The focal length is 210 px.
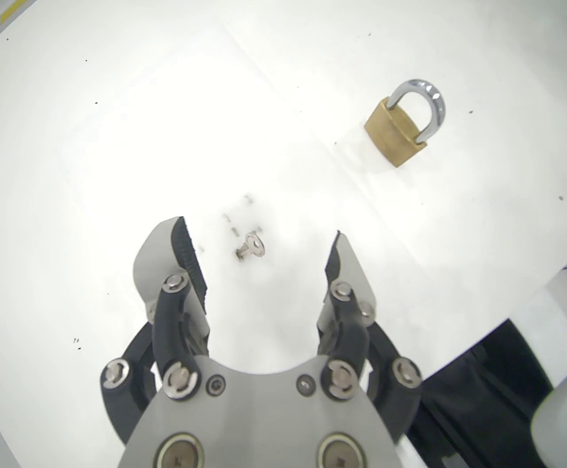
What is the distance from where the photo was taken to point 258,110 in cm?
18.3

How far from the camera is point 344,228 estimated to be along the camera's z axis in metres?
0.169

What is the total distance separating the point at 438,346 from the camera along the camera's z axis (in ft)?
0.520

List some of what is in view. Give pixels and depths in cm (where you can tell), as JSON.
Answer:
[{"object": "white table", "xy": [111, 133], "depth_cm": 19.3}, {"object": "brass padlock", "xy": [401, 129], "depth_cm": 14.3}, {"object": "small silver key", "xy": [252, 247]}]

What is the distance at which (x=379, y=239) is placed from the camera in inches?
6.57

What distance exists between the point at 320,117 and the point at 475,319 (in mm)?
208

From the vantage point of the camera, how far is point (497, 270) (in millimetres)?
160

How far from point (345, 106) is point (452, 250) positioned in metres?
0.148

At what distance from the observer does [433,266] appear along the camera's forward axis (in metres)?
0.163

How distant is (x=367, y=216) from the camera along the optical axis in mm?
169

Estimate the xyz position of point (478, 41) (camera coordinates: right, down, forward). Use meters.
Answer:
(0.202, -0.187, 0.174)

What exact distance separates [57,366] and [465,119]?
0.434 m

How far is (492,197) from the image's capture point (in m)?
0.166

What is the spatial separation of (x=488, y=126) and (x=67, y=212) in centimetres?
39.2

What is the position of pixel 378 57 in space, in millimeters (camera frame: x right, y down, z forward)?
(99, -160, 179)
